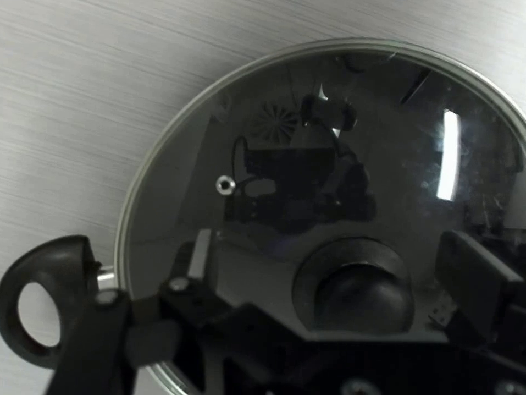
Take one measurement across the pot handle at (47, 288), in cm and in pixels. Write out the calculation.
Physical size ≈ 7.2 cm
Endpoints: (14, 352), (75, 235)
Apparent size = √((75 - 14)² + (352 - 235)²) = 132 px
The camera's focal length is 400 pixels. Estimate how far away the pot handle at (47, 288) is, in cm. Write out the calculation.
Distance from the camera = focal length · physical size / apparent size = 400 · 7.2 / 132 = 21.8 cm
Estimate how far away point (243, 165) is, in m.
0.213
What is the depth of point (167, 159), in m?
0.215
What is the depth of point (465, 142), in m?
0.211
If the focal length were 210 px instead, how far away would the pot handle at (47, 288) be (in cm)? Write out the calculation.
Distance from the camera = focal length · physical size / apparent size = 210 · 7.2 / 132 = 11.5 cm
